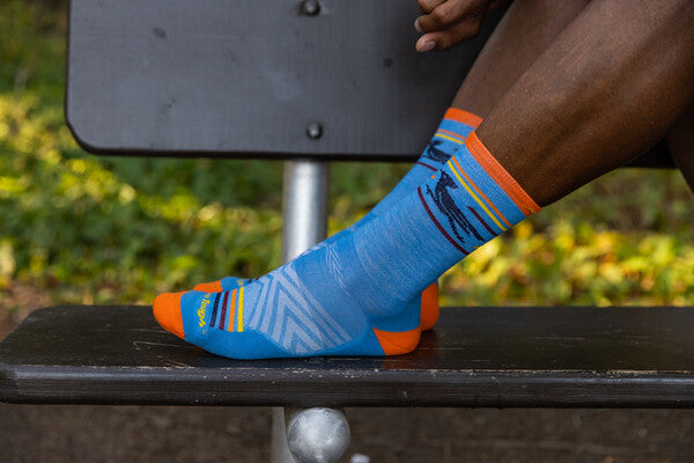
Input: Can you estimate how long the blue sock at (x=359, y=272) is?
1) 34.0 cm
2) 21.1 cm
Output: 1) 34.0 cm
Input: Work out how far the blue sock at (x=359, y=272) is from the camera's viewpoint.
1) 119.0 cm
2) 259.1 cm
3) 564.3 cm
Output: 1) 119.0 cm
